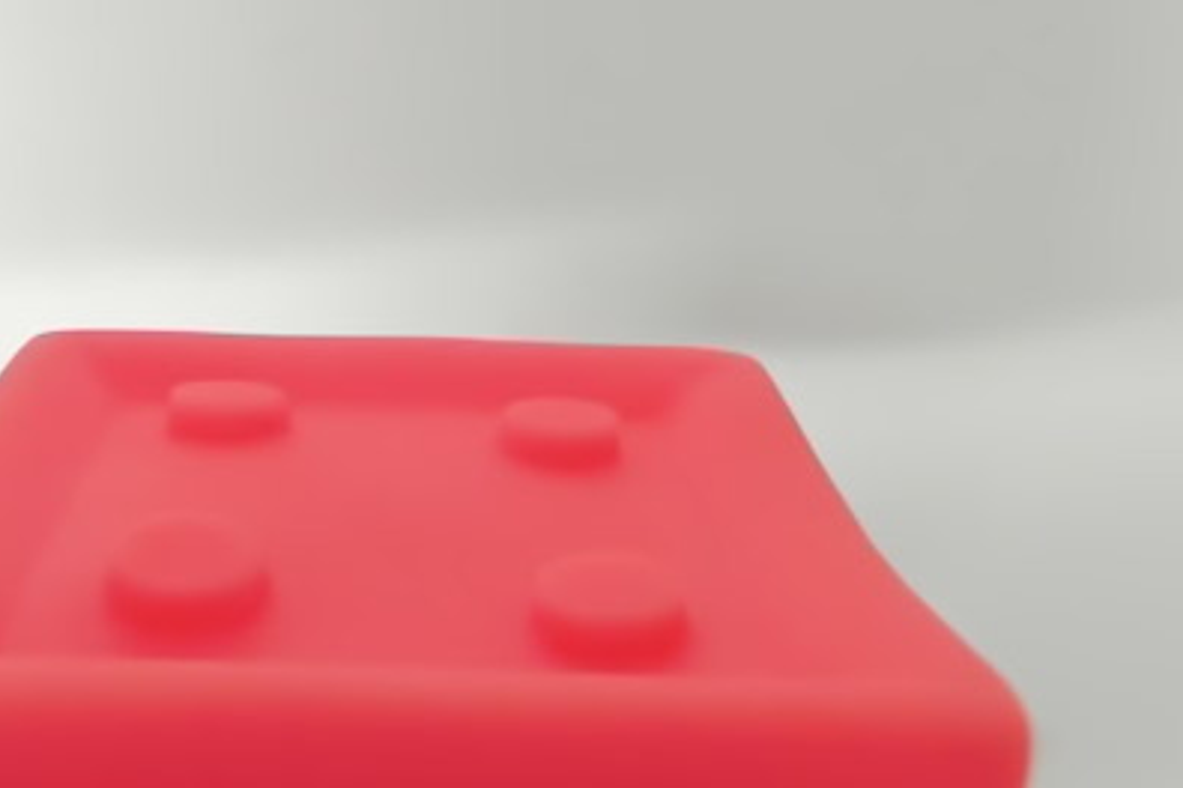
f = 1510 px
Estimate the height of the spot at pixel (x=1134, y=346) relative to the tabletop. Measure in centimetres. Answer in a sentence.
It's 0.0 cm up.
